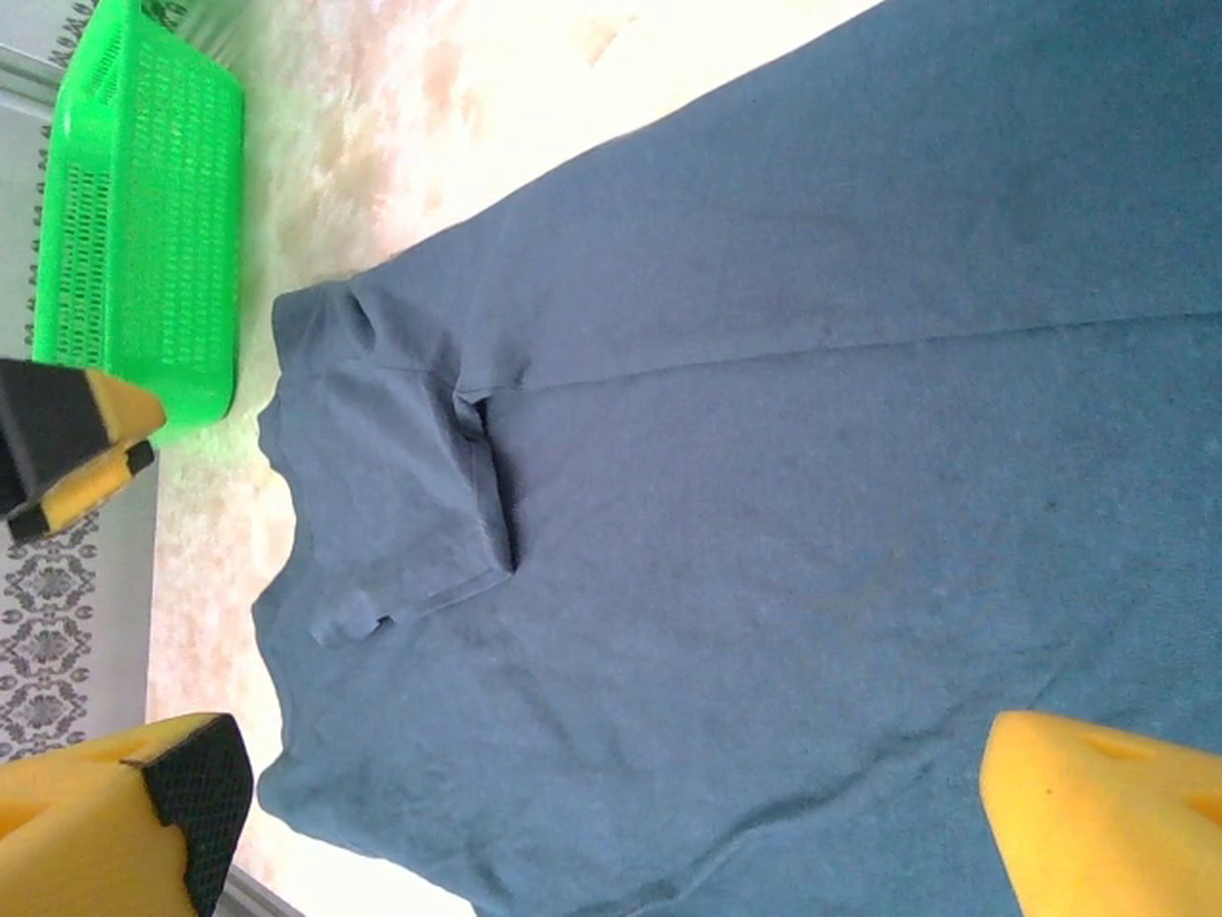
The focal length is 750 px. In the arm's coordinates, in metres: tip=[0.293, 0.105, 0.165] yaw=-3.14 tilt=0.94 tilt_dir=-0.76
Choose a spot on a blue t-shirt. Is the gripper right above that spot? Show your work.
Blue t-shirt: pixel (802, 478)
Where the gripper would land: (1009, 652)
Gap right in the picture: about -0.059 m
Gap up in the picture: about 0.053 m
Picture right, in the arm's axes = (cos(yaw), sin(yaw)) = (cos(-3.14), sin(-3.14)) = (-1.000, -0.002)
Picture up, in the arm's axes = (-sin(yaw), cos(yaw)) = (0.002, -1.000)
Move = gap right * picture right + gap up * picture up = -0.059 * (-1.000, -0.002) + 0.053 * (0.002, -1.000) = (0.059, -0.053) m
New position = tip + move = (0.293, 0.105) + (0.059, -0.053) = (0.352, 0.052) m
Distance to move = sqrt(0.059^2 + (-0.053)^2) = 0.079 m
Lined up (within 0.02 m)? 0.079 >= 0.02, so no
